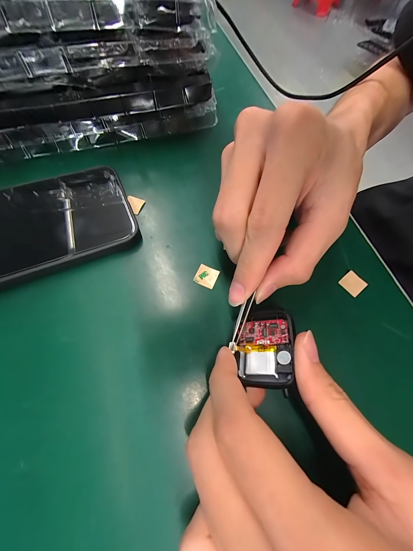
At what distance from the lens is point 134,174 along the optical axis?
0.23 metres

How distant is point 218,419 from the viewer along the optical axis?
8.9 centimetres

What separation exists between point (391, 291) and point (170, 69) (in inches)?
9.75

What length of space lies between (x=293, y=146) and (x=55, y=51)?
17.6 cm

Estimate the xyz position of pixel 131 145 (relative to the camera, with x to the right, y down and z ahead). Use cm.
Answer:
(-7.3, -12.6, 21.1)

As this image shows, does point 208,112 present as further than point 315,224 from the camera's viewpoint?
Yes

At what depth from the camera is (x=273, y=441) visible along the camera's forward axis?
80mm

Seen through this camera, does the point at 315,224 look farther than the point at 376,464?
Yes

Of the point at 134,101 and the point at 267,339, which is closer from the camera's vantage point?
the point at 267,339

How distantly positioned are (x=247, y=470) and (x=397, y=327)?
0.486 feet

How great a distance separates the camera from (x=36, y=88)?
0.17 metres

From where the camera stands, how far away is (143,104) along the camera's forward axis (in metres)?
0.18

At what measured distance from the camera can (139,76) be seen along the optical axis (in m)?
0.17

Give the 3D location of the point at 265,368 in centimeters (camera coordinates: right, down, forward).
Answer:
(3.2, 5.1, 12.0)

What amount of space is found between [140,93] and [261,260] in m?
0.17

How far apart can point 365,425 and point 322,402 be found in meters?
0.02

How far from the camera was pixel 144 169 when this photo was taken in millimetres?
225

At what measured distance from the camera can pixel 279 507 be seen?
6.6 centimetres

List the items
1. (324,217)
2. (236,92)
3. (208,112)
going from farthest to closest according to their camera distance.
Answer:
(236,92)
(208,112)
(324,217)

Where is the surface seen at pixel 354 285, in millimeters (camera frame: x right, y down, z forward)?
(111, 8, 164)

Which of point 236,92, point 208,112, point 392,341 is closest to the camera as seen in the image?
point 392,341

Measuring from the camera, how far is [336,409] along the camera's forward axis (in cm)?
9.5

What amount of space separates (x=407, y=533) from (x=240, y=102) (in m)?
0.37
